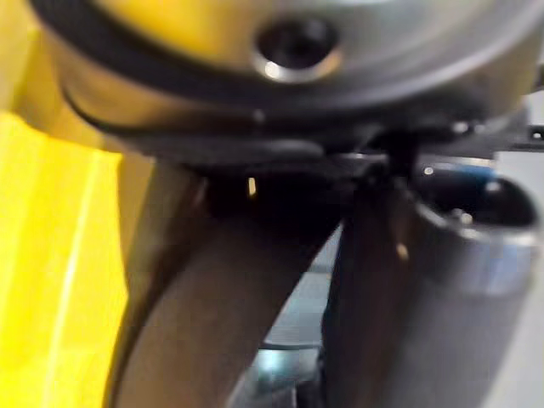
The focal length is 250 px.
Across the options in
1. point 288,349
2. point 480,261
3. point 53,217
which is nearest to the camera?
point 480,261

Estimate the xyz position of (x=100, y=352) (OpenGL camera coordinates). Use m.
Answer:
(-0.053, -0.039, -0.074)

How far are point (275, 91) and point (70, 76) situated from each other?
0.039m

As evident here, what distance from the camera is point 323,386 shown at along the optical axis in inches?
2.74

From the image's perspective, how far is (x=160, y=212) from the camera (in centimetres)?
8.2

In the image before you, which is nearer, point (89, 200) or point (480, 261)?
point (480, 261)

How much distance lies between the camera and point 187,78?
4.6 cm

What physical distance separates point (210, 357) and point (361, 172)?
66 mm

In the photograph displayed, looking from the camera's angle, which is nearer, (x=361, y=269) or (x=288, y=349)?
(x=361, y=269)

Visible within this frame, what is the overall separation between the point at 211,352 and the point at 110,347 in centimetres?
3.1

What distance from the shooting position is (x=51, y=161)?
2.45 inches

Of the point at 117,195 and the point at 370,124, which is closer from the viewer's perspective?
the point at 370,124

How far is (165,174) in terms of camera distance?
3.16 inches

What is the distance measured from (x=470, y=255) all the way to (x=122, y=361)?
94mm

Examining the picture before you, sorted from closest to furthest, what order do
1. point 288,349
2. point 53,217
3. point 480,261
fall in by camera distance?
1. point 480,261
2. point 53,217
3. point 288,349

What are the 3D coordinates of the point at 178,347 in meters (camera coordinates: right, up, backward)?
(-0.031, -0.038, -0.076)

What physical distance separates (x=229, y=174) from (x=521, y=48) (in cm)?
7.6

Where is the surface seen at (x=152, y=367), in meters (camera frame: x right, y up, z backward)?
(-0.038, -0.044, -0.075)

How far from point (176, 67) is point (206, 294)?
0.203 feet

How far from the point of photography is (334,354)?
0.064m

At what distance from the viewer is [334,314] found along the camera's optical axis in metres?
0.064

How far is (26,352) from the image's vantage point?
62 mm

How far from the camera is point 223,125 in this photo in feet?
0.165
